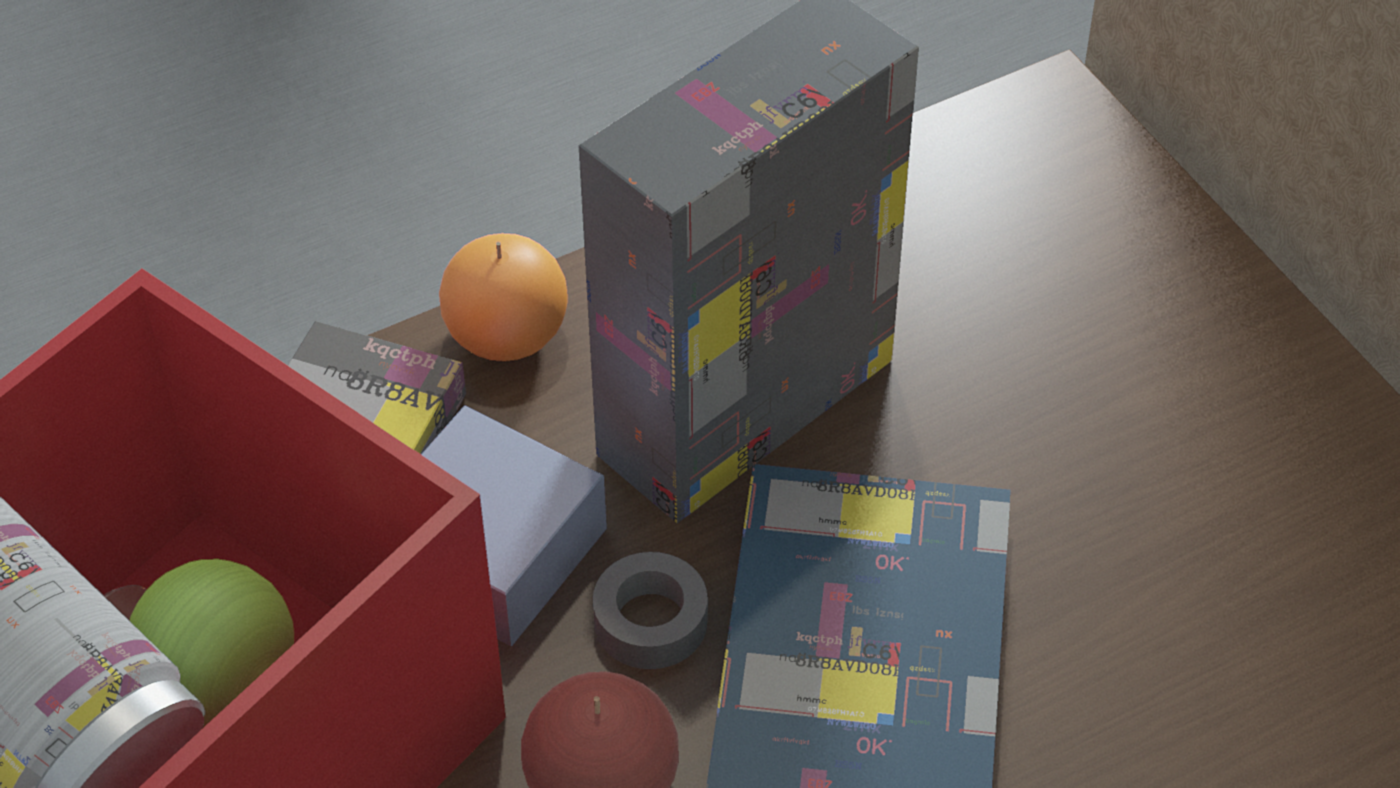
Q: Who's farther from the camera here, the surface at (253, 592) or the surface at (1245, 324)?
A: The surface at (1245, 324)
Q: For my depth test, please say which of the surface at (651, 488) and the surface at (41, 762) is the farther object.
A: The surface at (651, 488)
Q: What's the distance to the box located at (746, 247) from the camera position? Roughly is fine.
A: About 1122 mm
Q: depth of the surface at (969, 659)
Roughly is fine.
A: About 1151 mm
Q: Quick sanity check: the surface at (316, 511) more than 500 mm out from the camera?
A: Yes
Q: What distance is the surface at (322, 592) from the camera at? Roughly is fine.
A: About 1191 mm
Q: Distance, the box located at (746, 247) to the surface at (253, 592)? Roughly is fine.
A: About 265 mm
Q: How distant is the surface at (1245, 324) from the surface at (322, 592)? Roughly is fine.
A: About 495 mm
